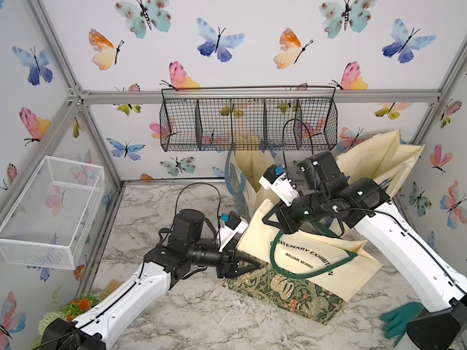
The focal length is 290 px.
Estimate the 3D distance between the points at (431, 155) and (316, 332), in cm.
74.5
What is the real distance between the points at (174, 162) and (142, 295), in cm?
78.7
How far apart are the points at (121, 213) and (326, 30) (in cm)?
94.2
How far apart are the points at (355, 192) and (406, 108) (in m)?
0.72
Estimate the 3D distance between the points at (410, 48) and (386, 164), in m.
0.37
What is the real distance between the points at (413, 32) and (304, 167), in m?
0.62
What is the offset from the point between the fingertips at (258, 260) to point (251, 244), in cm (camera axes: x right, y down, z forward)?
-1.5, -4.0, -0.3
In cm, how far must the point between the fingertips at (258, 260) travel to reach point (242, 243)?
5.8
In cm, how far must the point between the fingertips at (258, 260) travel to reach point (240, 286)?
8.2
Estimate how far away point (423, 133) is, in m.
1.05
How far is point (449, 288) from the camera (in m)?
0.44
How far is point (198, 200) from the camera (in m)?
1.19
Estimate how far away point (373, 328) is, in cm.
86.0
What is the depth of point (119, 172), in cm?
122.8
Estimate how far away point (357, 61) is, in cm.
90.3
